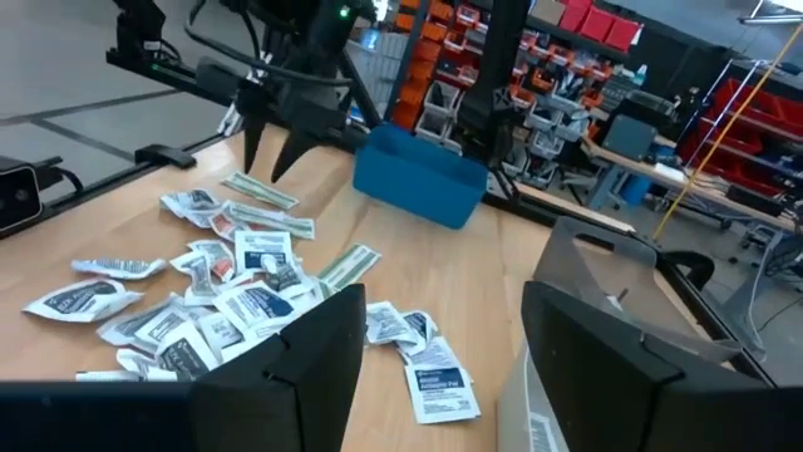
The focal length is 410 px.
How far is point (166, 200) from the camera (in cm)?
39.2
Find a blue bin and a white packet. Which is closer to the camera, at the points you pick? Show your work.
Blue bin: pixel (410, 175), depth ≈ 54.9 cm
White packet: pixel (93, 299), depth ≈ 27.8 cm
Depths: 27.8 < 54.9
Answer: white packet
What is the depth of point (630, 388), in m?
0.062
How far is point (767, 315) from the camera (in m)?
2.808
